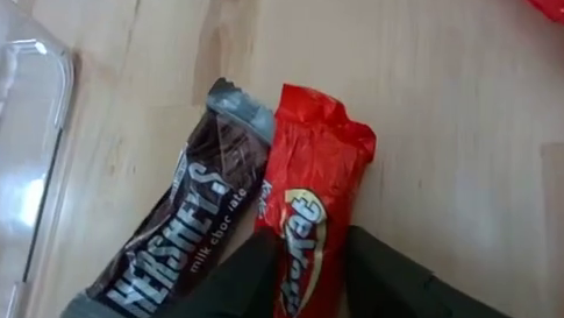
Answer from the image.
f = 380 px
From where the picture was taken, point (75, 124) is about 14.8 cm away.
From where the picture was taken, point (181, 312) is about 5.9 cm away.
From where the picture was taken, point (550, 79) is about 10.2 cm away.
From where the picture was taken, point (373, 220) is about 10.6 cm away.
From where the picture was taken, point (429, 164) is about 10.5 cm away.
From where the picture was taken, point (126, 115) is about 14.1 cm away.
